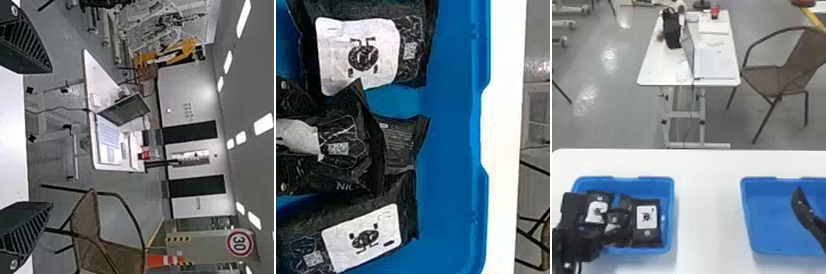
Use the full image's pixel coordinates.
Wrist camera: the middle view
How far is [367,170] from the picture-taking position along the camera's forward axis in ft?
0.620

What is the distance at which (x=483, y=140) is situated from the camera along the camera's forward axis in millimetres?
344

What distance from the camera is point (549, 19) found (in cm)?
179.9

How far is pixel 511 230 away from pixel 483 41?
0.330m

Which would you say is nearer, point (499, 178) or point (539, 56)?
point (499, 178)

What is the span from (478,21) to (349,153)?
16.3cm

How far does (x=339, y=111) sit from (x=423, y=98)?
4.82 inches

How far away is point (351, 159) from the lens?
17.7cm

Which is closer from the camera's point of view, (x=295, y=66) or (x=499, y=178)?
(x=295, y=66)

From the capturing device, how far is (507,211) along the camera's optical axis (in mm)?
410

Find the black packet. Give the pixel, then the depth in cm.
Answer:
[349, 146], 17.3 cm

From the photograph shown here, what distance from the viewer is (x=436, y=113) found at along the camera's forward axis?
27.3 centimetres

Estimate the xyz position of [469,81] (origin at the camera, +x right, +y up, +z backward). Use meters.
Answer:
(0.053, 0.053, -0.241)

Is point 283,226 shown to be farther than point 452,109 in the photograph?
No

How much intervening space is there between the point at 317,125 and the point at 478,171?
0.555ft

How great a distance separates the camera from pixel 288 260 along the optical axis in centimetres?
19.1

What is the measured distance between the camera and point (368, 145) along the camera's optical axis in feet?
0.594

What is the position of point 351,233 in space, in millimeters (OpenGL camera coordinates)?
(-54, -84, -211)
